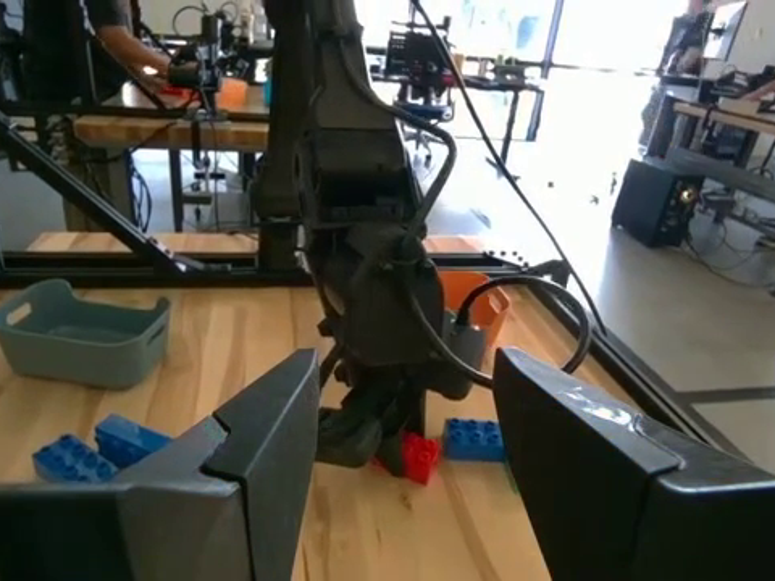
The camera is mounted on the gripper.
For a straight-on approach to the blue block at pixel <472, 434>, what lateral and vertical repositioning does the gripper need first?
Answer: It needs 77 mm right and 225 mm down.
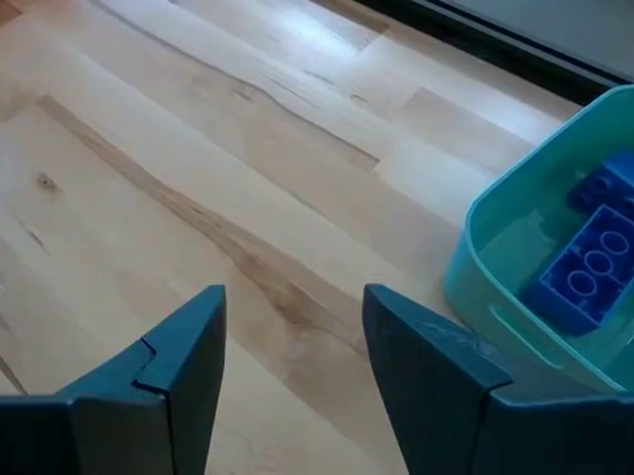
For a straight-on approach to the teal tray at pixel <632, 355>, what lateral and vertical repositioning does the gripper need first?
Answer: It needs 166 mm right and 71 mm down.
